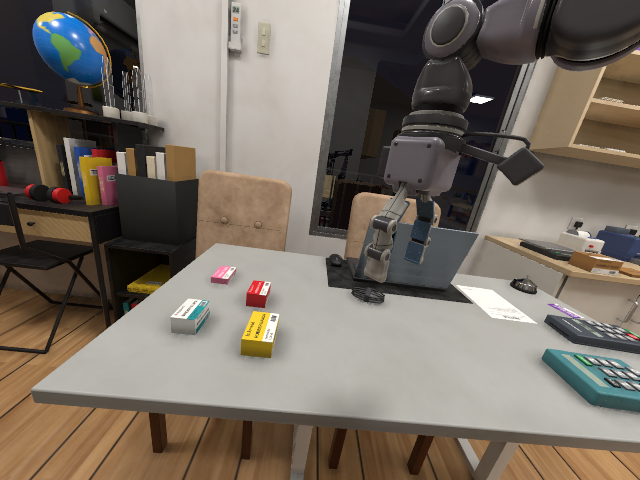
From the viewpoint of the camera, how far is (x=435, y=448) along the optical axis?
3.526ft

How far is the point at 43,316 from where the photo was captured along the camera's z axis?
58.47 inches

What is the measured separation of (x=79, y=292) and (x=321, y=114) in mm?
2114

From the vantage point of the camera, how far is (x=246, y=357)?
455mm

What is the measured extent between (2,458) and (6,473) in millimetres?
72

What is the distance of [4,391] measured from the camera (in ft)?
3.432

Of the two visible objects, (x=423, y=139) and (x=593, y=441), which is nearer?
(x=423, y=139)

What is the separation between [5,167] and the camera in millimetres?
1435

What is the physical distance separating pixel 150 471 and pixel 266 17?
2.085 meters

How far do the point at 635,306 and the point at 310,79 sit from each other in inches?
78.68

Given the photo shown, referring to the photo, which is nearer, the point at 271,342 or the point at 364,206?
the point at 271,342

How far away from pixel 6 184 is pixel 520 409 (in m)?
2.421

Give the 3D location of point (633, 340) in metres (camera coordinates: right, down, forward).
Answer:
(0.874, 0.280, 0.652)

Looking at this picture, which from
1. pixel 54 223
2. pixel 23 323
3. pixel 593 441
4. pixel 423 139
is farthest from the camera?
pixel 23 323

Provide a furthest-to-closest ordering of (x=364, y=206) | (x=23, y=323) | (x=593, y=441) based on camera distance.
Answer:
(x=23, y=323) > (x=364, y=206) > (x=593, y=441)

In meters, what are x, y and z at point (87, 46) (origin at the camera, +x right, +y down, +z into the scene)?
(-1.092, -0.909, 1.099)

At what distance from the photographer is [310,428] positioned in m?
0.820

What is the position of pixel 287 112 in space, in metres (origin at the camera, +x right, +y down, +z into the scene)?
(-0.190, -0.746, 1.368)

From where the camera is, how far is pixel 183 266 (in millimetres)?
1344

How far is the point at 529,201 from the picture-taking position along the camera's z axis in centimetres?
155.2

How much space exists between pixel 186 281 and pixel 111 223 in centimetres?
92.7

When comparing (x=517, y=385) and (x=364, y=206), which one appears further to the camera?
(x=364, y=206)

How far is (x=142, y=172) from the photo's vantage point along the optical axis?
118.9 cm
